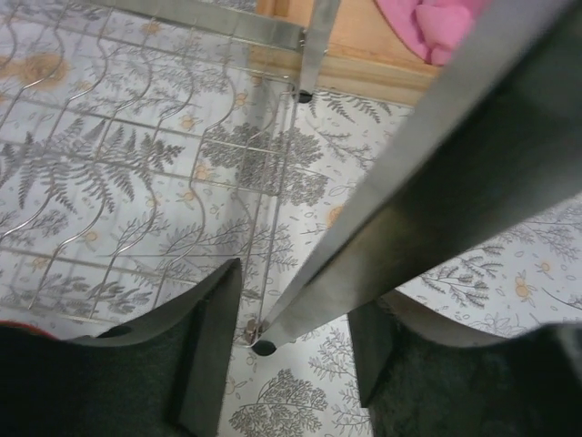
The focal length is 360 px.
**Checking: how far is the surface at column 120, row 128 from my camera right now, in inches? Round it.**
Somewhere near 13 in.

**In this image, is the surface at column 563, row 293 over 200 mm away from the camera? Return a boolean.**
true

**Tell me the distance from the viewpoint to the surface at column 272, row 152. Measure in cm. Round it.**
The camera is 36 cm from the surface at column 272, row 152.

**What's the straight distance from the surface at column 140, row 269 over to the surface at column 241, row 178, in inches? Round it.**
About 5 in.

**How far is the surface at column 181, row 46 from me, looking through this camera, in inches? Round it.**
15 in.

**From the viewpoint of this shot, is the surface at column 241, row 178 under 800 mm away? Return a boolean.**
true

